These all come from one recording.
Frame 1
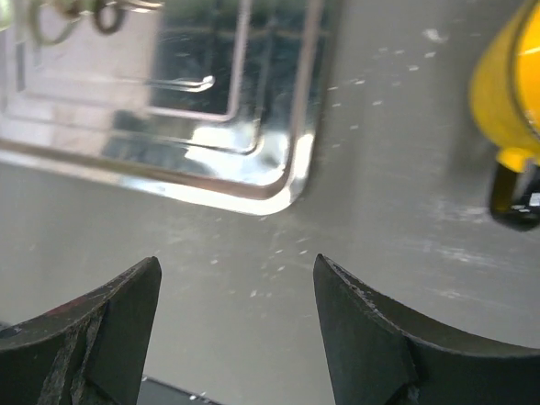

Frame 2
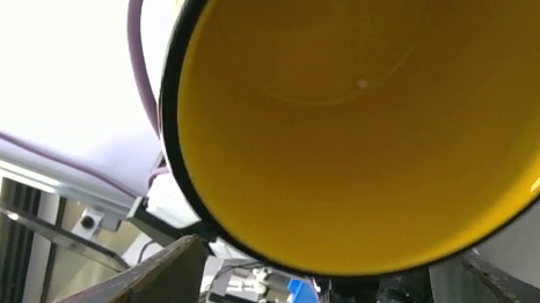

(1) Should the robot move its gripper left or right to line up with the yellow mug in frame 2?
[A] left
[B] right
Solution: [B] right
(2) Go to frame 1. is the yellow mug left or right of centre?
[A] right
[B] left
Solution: [A] right
